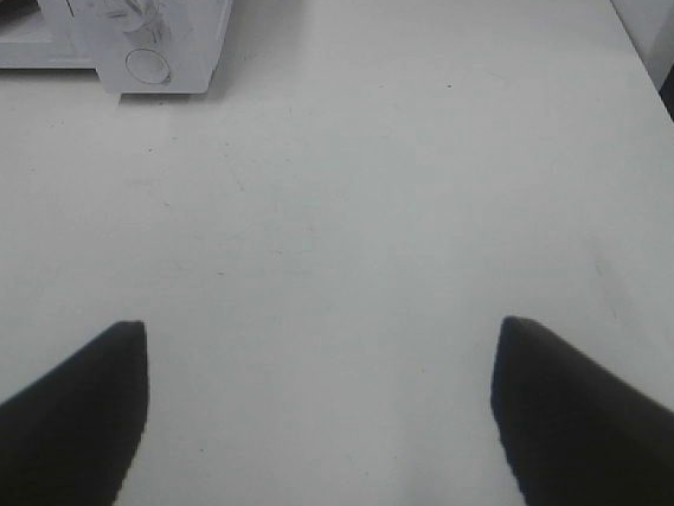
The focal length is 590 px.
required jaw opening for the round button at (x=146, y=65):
1.4 inches
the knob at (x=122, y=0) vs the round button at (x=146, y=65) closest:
the knob
